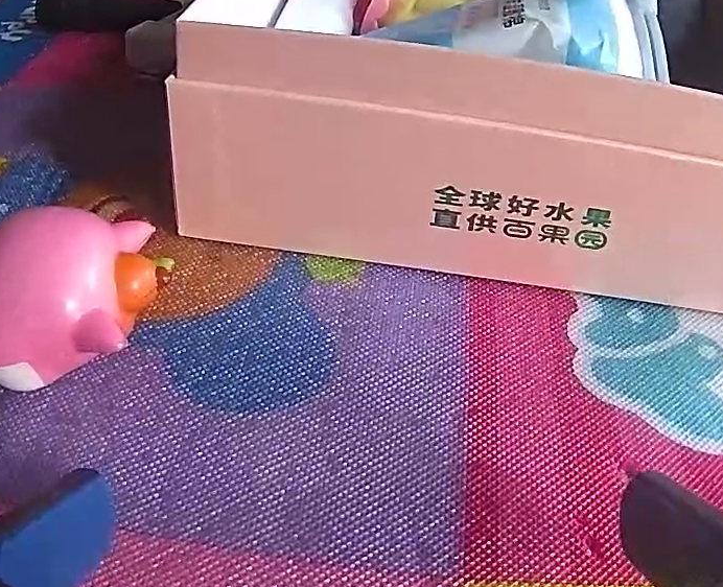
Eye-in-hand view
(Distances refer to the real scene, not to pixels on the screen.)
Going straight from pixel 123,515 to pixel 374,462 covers 6 centimeters.
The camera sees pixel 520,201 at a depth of 20 centimeters.
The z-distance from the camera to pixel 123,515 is 16 centimeters.
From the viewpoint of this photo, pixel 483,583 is 15 centimeters away.
